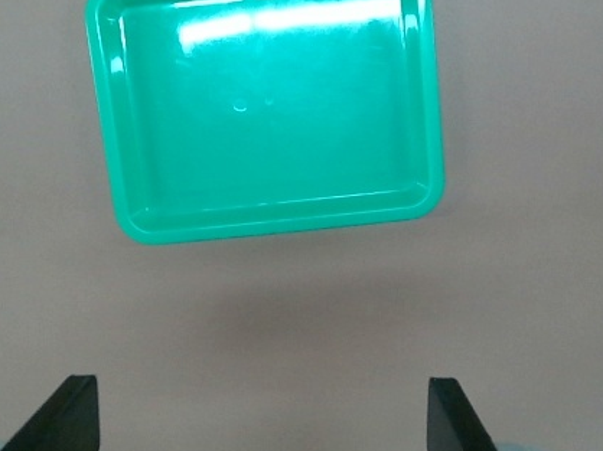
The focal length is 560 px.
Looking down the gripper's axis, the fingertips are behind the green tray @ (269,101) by 41.6 cm.
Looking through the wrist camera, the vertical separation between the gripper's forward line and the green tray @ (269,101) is 10.5 cm up.
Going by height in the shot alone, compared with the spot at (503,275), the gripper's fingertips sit lower.
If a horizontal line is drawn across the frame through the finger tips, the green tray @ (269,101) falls above it.
